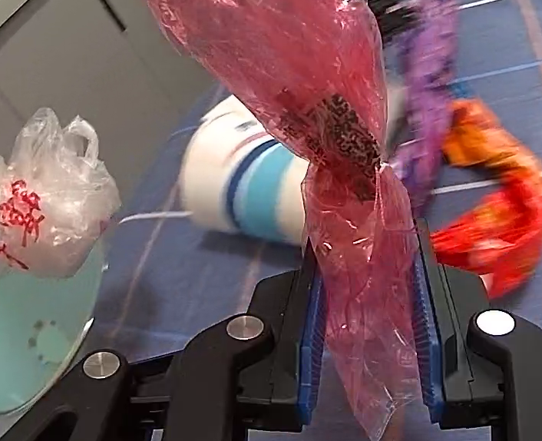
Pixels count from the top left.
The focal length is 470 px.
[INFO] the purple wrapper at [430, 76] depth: 23.9cm
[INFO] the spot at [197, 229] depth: 32.4cm
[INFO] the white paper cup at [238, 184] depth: 25.3cm
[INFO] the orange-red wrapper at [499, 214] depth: 19.1cm
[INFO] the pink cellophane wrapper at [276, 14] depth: 8.0cm
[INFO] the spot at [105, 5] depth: 107.6cm
